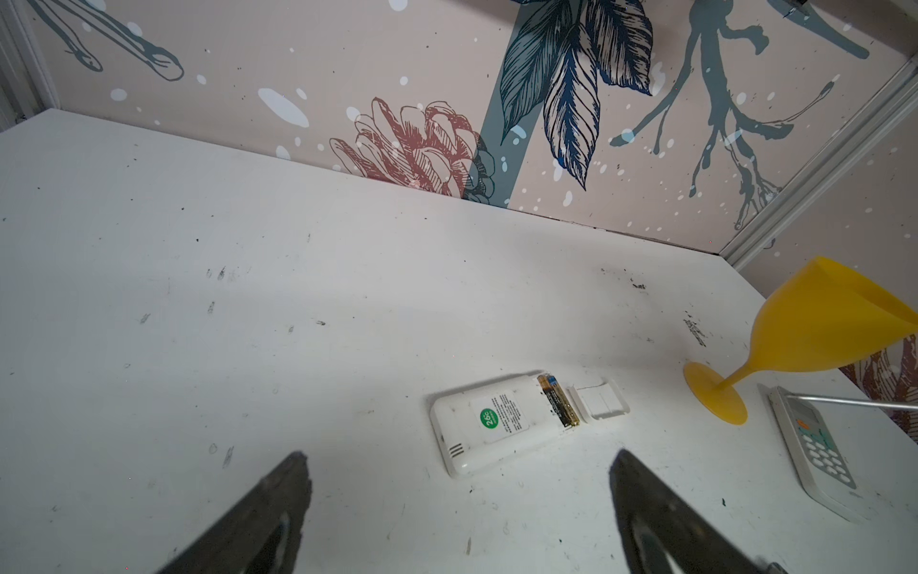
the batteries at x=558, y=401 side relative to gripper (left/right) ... right
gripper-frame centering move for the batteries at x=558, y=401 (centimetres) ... right 9.3, down 13.0
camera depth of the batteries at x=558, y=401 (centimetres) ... 28.6
